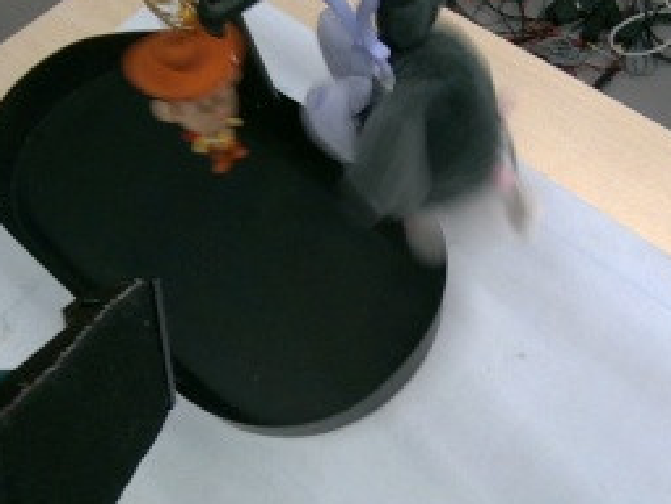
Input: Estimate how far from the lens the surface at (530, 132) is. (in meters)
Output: 0.346 meters.
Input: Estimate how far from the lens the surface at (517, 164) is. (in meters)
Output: 0.318 meters.
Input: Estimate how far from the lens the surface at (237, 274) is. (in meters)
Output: 0.308 meters.
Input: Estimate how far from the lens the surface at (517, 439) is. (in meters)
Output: 0.250 meters.
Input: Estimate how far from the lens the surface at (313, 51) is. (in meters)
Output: 0.381 meters.
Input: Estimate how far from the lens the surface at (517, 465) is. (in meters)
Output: 0.244 meters.
